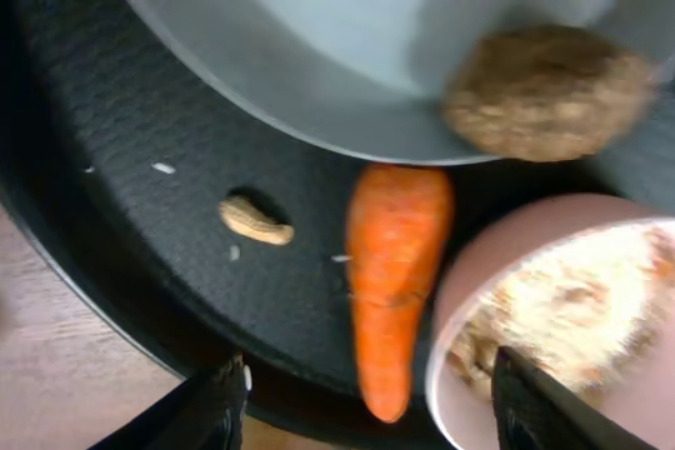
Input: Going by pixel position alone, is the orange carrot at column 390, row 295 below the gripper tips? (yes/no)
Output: No.
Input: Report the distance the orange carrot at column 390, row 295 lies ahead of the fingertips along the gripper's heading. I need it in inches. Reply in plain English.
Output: The remaining forward travel before the fingers are even with the orange carrot at column 390, row 295 is 1.8 in.
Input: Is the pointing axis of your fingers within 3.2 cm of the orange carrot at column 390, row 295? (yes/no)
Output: Yes.
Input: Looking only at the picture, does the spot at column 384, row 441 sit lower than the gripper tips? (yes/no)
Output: Yes.
